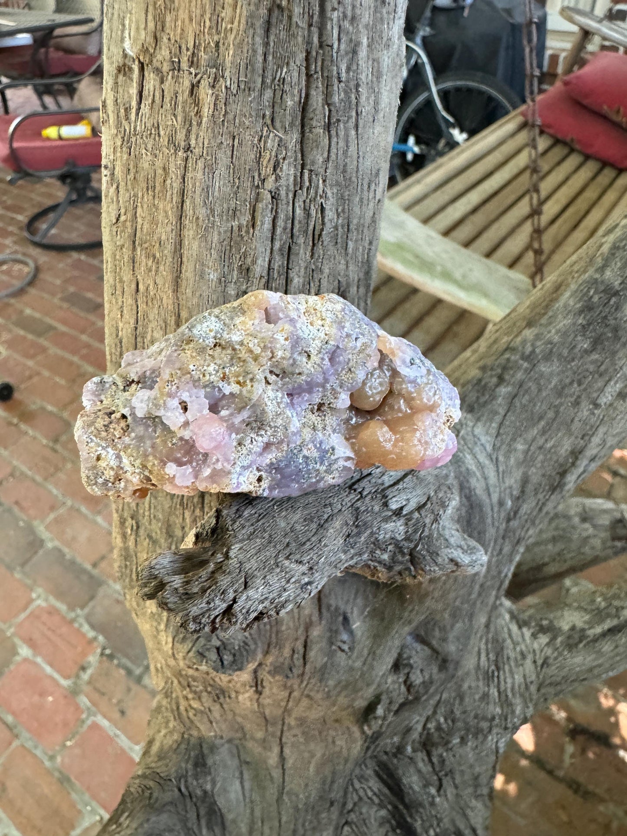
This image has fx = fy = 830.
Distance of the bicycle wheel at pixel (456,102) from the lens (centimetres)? Around 339.2 centimetres.
